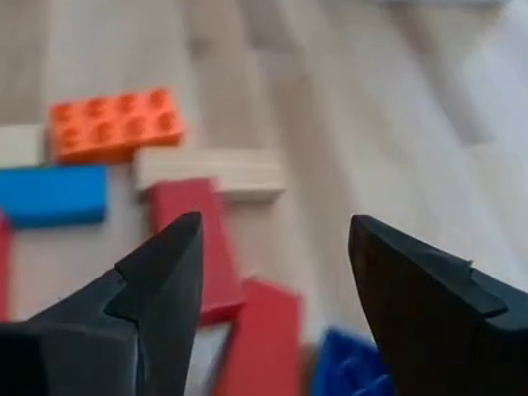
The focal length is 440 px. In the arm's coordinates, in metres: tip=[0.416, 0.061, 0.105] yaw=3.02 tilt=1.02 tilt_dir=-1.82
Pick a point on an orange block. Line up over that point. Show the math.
Orange block: at (102, 126)
Going straight down, the gripper lands at: (216, 340)
Offset right in the image: about -0.063 m
Offset up in the image: about 0.090 m
Image right, in the arm's axes = (cos(yaw), sin(yaw)) = (cos(3.02), sin(3.02)) = (-0.993, 0.121)
Image up, in the arm's axes = (-sin(yaw), cos(yaw)) = (-0.121, -0.993)
Move = offset right * image right + offset up * image up = -0.063 * (-0.993, 0.121) + 0.090 * (-0.121, -0.993) = (0.052, -0.097) m
Target = tip + move = (0.416, 0.061) + (0.052, -0.097) = (0.468, -0.036) m
Distance to move = sqrt(0.052^2 + (-0.097)^2) = 0.110 m
Lined up before the move (within 0.02 m)? 0.110 >= 0.02, so no
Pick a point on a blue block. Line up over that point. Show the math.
Blue block: at (46, 196)
Going straight down, the gripper lands at: (216, 340)
Offset right in the image: about -0.082 m
Offset up in the image: about 0.052 m
Image right, in the arm's axes = (cos(yaw), sin(yaw)) = (cos(3.02), sin(3.02)) = (-0.993, 0.121)
Image up, in the arm's axes = (-sin(yaw), cos(yaw)) = (-0.121, -0.993)
Move = offset right * image right + offset up * image up = -0.082 * (-0.993, 0.121) + 0.052 * (-0.121, -0.993) = (0.075, -0.062) m
Target = tip + move = (0.416, 0.061) + (0.075, -0.062) = (0.491, -0.001) m
Distance to move = sqrt(0.075^2 + (-0.062)^2) = 0.097 m
Lined up before the move (within 0.02 m)? 0.097 >= 0.02, so no
